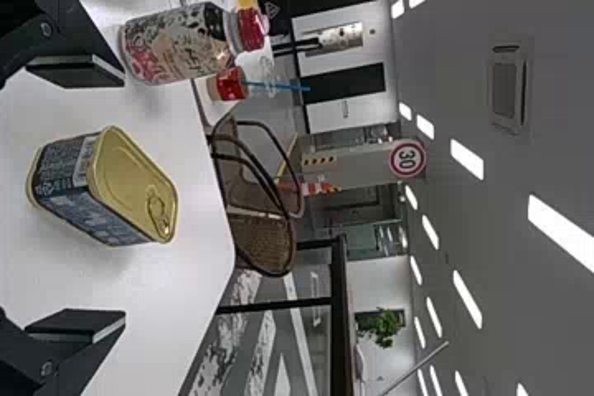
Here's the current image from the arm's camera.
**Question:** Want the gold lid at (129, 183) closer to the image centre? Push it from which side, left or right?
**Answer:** Left.

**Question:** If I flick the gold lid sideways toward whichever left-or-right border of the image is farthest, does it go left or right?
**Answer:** Right.

